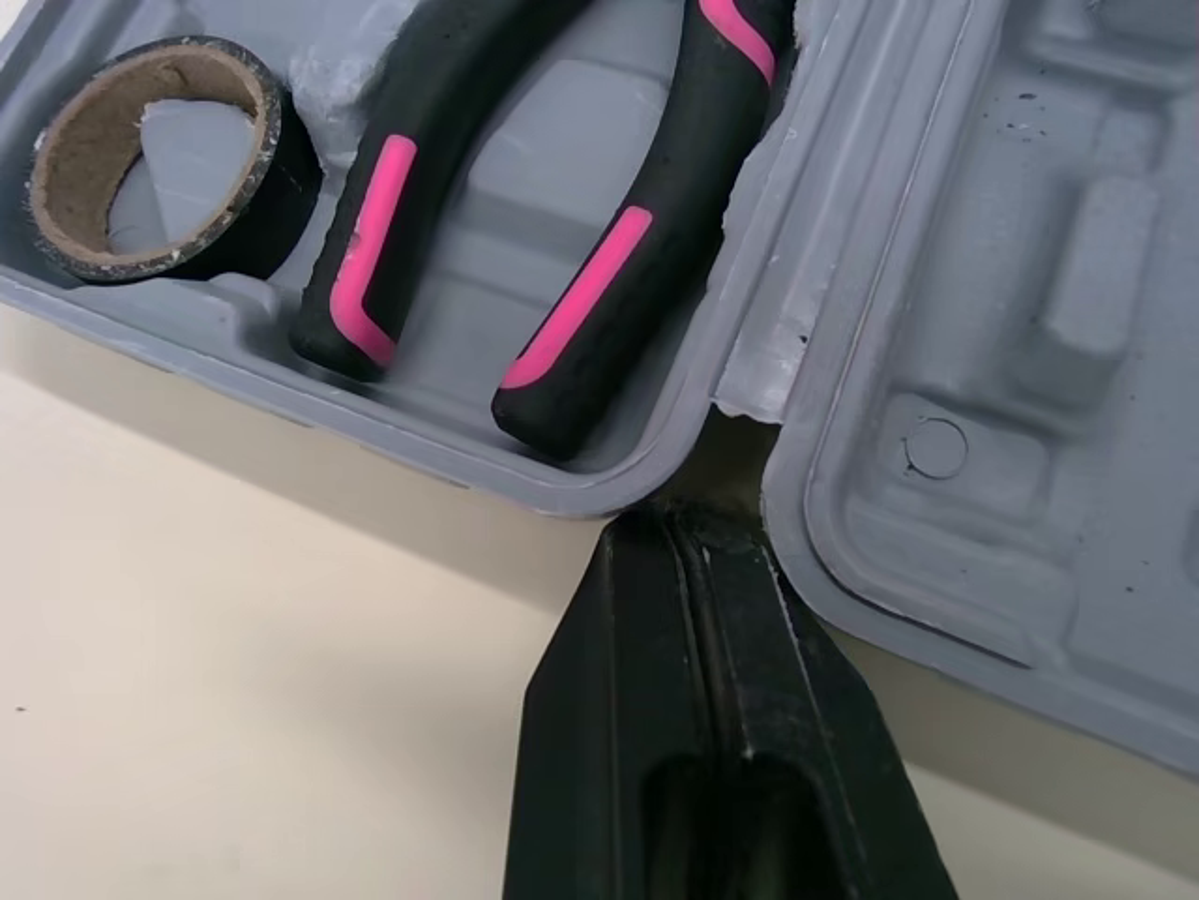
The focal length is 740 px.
1. How wide do my fingers need to spread to hold the tape roll? Roughly is fine. Write numbers in words.
four centimetres
2. Measure the pliers at 459,55 to the tape roll at 88,149, straight line. Roughly is fine. Write numbers in words.
six centimetres
3. For this image, determine the depth of the tape roll. Roughly is fine. Write numbers in words.
eleven centimetres
